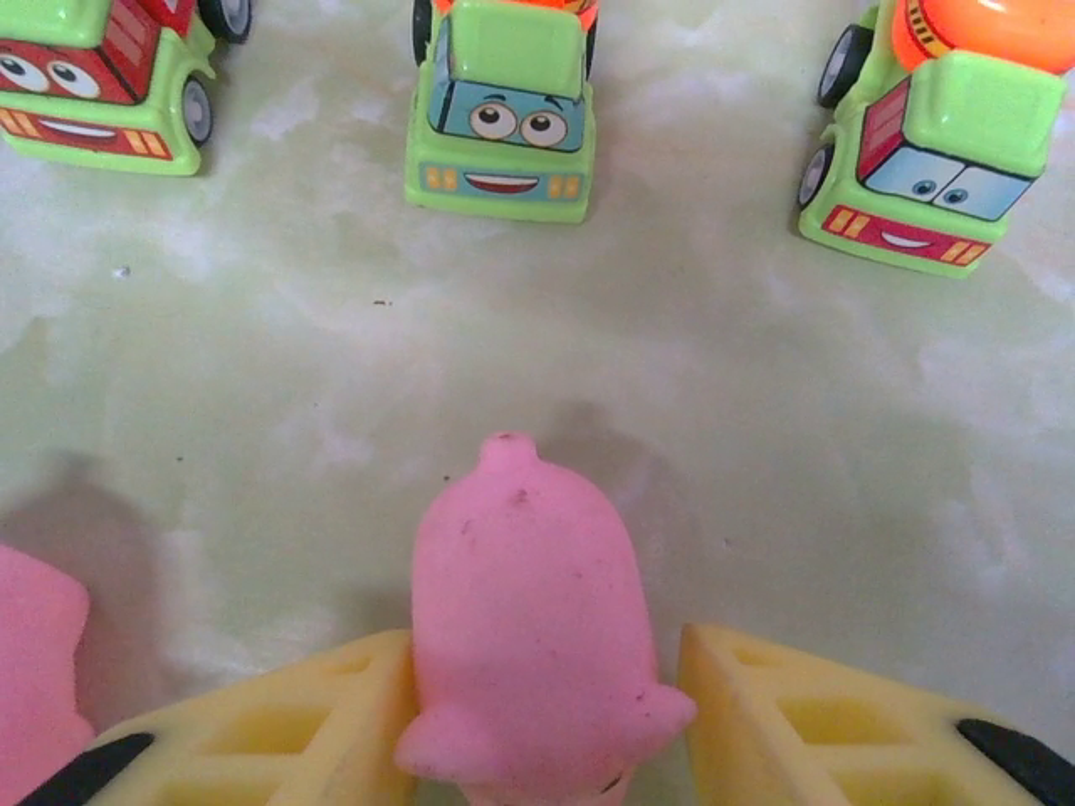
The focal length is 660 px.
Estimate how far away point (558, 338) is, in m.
0.11
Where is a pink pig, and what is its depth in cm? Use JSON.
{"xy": [543, 701], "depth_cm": 7.3}
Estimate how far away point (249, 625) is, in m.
0.10
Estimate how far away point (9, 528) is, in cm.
9.8
